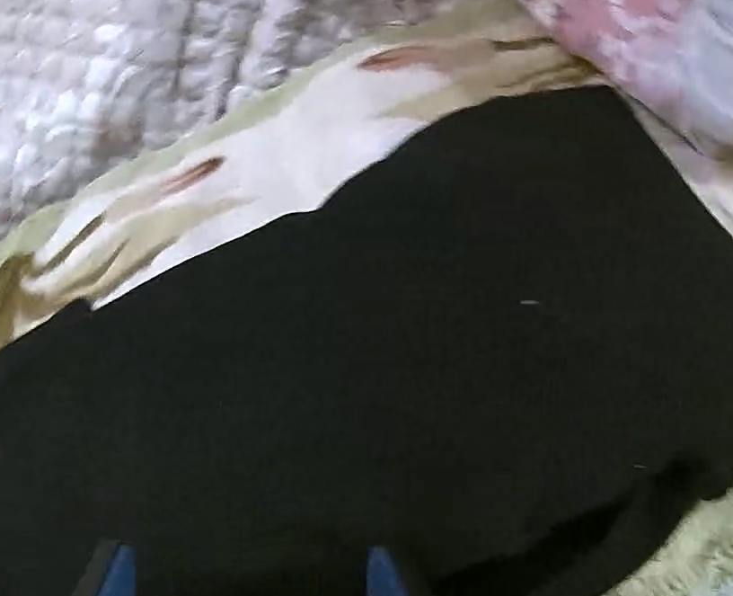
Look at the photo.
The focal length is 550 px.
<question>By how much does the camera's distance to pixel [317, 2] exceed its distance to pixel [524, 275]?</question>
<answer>~11.4 inches</answer>
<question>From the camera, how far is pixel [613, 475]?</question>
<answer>~4.7 inches</answer>
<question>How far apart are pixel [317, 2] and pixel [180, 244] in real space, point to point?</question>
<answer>~11.5 inches</answer>
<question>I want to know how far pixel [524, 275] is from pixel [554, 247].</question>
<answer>~0.6 inches</answer>
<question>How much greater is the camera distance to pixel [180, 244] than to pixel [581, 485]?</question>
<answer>~7.7 inches</answer>
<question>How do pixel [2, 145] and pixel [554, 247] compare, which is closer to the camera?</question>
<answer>Pixel [554, 247]</answer>
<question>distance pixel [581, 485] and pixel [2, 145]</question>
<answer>~23.1 inches</answer>
